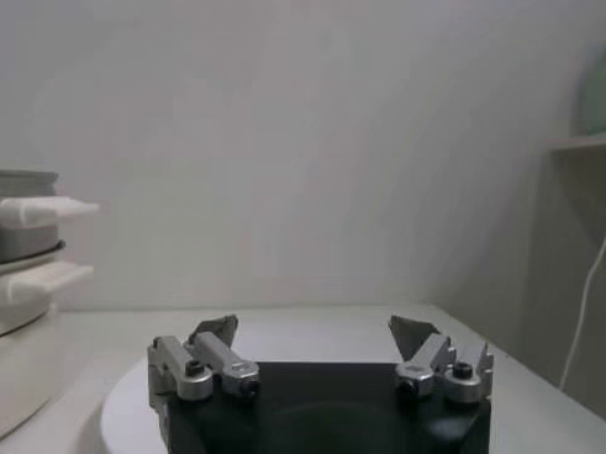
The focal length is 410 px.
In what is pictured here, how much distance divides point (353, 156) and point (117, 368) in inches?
18.47

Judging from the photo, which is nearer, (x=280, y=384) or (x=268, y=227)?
(x=280, y=384)

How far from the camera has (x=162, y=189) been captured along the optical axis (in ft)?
2.148

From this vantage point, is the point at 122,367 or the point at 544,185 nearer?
the point at 122,367

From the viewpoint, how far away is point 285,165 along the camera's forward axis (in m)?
0.673

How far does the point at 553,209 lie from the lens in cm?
74.2

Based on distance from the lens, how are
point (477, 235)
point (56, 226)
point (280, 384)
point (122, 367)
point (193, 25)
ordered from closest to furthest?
point (280, 384)
point (56, 226)
point (122, 367)
point (193, 25)
point (477, 235)

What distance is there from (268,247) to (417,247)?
0.865 feet

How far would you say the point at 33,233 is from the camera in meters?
0.338

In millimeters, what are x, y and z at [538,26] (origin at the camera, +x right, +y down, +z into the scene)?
(405, -344, 698)

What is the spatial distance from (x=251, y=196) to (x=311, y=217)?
108 mm

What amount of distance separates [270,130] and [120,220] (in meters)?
0.287

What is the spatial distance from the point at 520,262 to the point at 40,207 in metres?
0.750

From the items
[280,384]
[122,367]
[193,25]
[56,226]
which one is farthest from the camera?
[193,25]

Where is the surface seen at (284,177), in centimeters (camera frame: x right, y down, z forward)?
(-3.1, -8.3, 67.5)

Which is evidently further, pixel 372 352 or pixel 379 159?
pixel 379 159

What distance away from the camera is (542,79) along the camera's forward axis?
0.710 meters

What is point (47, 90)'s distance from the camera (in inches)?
24.41

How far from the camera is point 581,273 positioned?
764 millimetres

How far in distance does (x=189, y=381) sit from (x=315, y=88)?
1.969ft

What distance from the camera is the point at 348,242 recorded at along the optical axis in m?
0.701

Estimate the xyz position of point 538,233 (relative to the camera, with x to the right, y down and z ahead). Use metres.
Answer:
(0.432, 0.012, 0.744)

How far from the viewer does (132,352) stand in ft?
1.656
